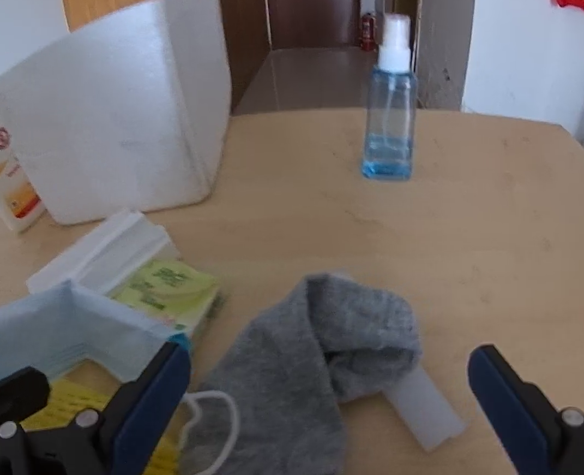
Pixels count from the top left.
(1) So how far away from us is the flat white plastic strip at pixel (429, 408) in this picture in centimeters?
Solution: 12.9
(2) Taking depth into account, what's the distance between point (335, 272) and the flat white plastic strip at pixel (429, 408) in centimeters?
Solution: 9.7
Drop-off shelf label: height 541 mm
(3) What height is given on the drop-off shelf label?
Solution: The label gives a height of 541 mm.
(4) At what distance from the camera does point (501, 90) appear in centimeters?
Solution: 117.8
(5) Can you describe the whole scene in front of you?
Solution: I'm looking across a light wooden table with a crumpled grey cloth near my gripper and a clear spray bottle holding blue liquid further back. On the left are a large white container, a pale blue face mask, a green packet and something yellow. Behind the table, a doorway opens onto a hallway with a dark door and a red fire extinguisher.
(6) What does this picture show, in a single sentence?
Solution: It shows a wooden tabletop seen from a gripper, with a grey cloth, a spray bottle of blue liquid, a white container and assorted small items on it.
